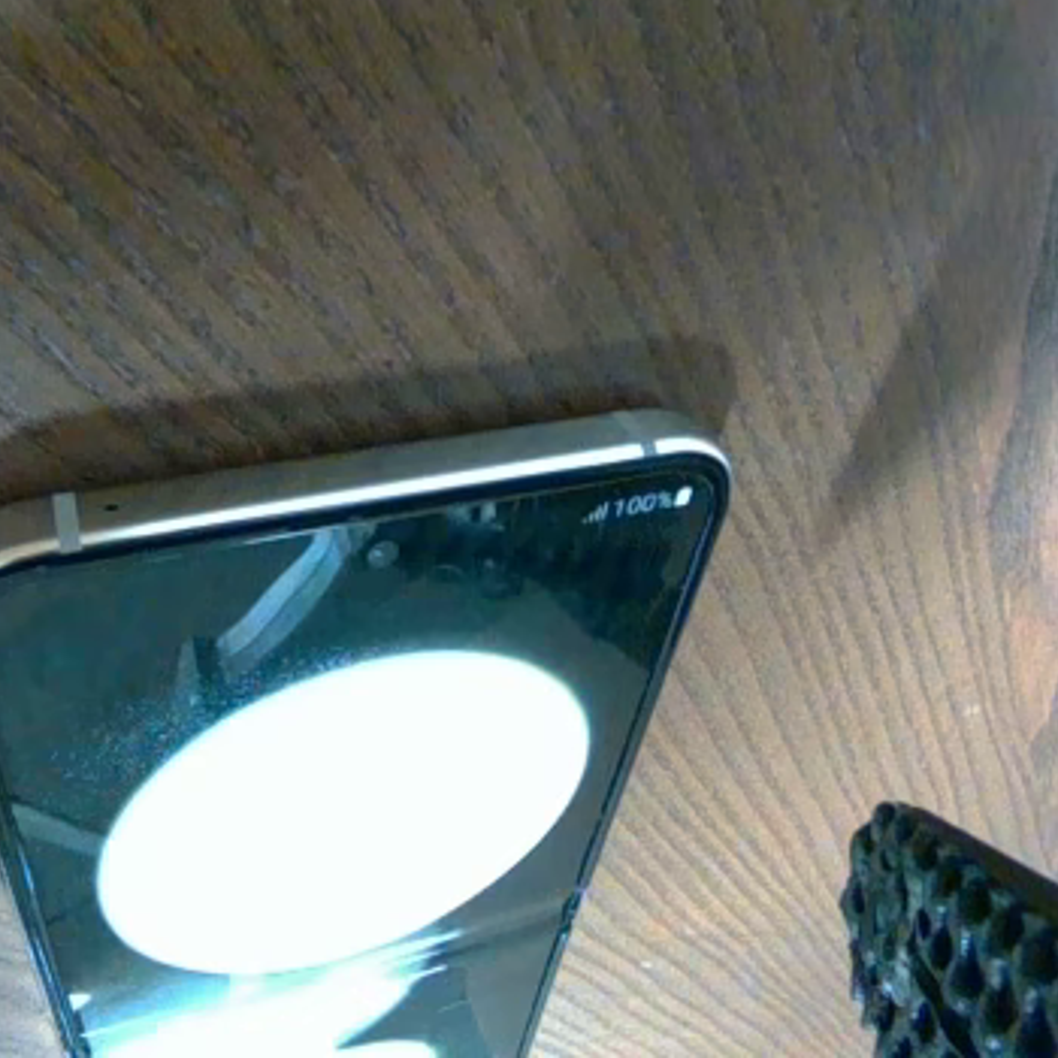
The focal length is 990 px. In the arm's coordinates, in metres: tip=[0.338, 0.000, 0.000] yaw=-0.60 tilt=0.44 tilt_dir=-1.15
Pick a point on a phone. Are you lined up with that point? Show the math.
Phone: pixel (300, 666)
Spot straight below the gripper: (362, 779)
Error right in the image ≈ -0.005 m
Error up in the image ≈ 0.020 m
Image right, in the arm's axes = (cos(yaw), sin(yaw)) = (cos(-0.60), sin(-0.60)) = (0.825, -0.565)
Image up, in the arm's axes = (-sin(yaw), cos(yaw)) = (0.565, 0.825)
Move = error right × image right + error up × image up = -0.005 × (0.825, -0.565) + 0.020 × (0.565, 0.825) = (0.007, 0.019) m
Goal = tip + move = (0.338, 0.000) + (0.007, 0.019) = (0.345, 0.019) m
Distance to move = √(0.007² + 0.019²) = 0.02025 m
Lined up (within 0.02 m)? 0.02025 ≥ 0.02, so no
